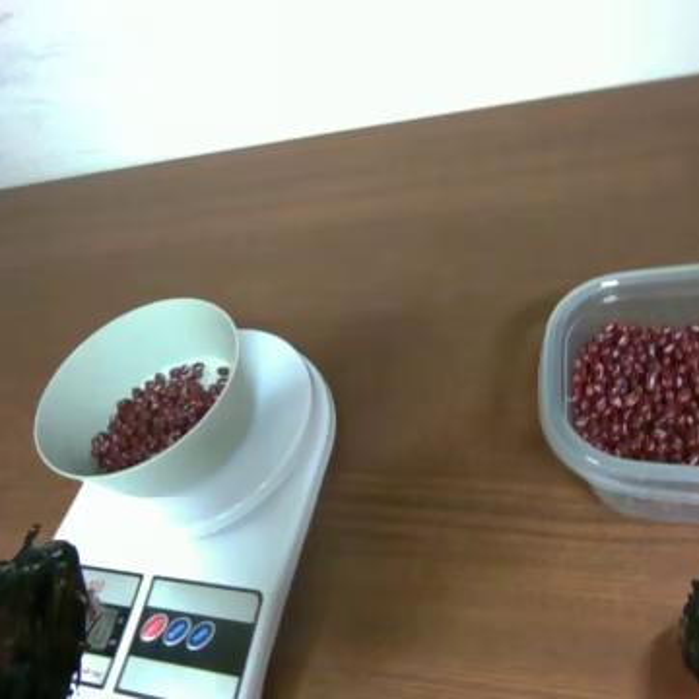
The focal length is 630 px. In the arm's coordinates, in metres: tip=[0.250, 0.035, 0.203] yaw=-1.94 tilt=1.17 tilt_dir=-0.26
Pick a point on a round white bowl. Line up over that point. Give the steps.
Round white bowl: at (179, 331)
Where the gripper would land: below the picture
Offset right in the picture ~ -0.177 m
Offset up in the picture ~ 0.227 m
Picture right, in the arm's axes = (cos(yaw), sin(yaw)) = (cos(-1.94), sin(-1.94)) = (-0.361, -0.933)
Picture up, in the arm's axes = (-sin(yaw), cos(yaw)) = (0.933, -0.361)
Move = offset right * picture right + offset up * picture up = -0.177 * (-0.361, -0.933) + 0.227 * (0.933, -0.361) = (0.276, 0.083) m
Goal = tip + move = (0.250, 0.035) + (0.276, 0.083) = (0.526, 0.118) m
Length of the move = sqrt(0.276**2 + 0.083**2) = 0.288 m
Already lined up (within 0.02 m)? 0.288 >= 0.02, so no
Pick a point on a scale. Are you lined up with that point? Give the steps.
Scale: at (189, 554)
Where the gripper would land: below the picture
Offset right in the picture ~ -0.165 m
Offset up in the picture ~ 0.103 m
Picture right, in the arm's axes = (cos(yaw), sin(yaw)) = (cos(-1.94), sin(-1.94)) = (-0.361, -0.933)
Picture up, in the arm's axes = (-sin(yaw), cos(yaw)) = (0.933, -0.361)
Move = offset right * picture right + offset up * picture up = -0.165 * (-0.361, -0.933) + 0.103 * (0.933, -0.361) = (0.156, 0.117) m
Goal = tip + move = (0.250, 0.035) + (0.156, 0.117) = (0.406, 0.152) m
Length of the move = sqrt(0.156**2 + 0.117**2) = 0.195 m
Lined up (within 0.02 m)? 0.195 >= 0.02, so no
